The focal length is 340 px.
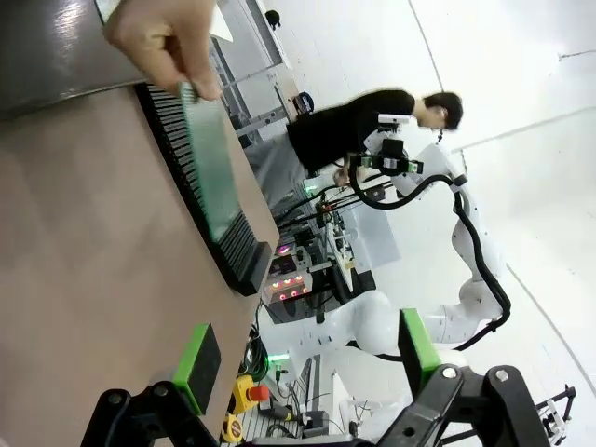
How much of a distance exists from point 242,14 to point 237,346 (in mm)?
4014

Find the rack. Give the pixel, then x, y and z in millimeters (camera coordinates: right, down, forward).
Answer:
[250,262], at (-99, 70, 696)

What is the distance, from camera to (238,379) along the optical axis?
70.5 centimetres

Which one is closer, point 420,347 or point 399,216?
point 420,347

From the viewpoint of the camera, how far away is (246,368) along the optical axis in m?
0.800

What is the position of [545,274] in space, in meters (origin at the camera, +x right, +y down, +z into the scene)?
(2.960, 0.546, 3.255)

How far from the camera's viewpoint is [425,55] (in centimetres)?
362.8

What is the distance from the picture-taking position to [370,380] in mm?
3294

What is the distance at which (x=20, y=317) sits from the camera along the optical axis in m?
0.216

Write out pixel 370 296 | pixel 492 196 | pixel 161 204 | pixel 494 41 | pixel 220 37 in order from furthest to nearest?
pixel 492 196 > pixel 494 41 > pixel 220 37 > pixel 370 296 > pixel 161 204

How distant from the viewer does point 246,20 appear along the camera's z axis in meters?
3.472

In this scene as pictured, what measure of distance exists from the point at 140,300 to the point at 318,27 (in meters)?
4.125

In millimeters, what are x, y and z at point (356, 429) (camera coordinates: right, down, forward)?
(232, 798, 1163)

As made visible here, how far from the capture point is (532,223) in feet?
13.565

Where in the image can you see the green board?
(212, 168)

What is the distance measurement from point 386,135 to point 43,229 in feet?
2.486

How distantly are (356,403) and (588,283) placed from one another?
3.351 metres

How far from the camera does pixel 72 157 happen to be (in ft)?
1.090

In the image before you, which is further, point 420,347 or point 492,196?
point 492,196
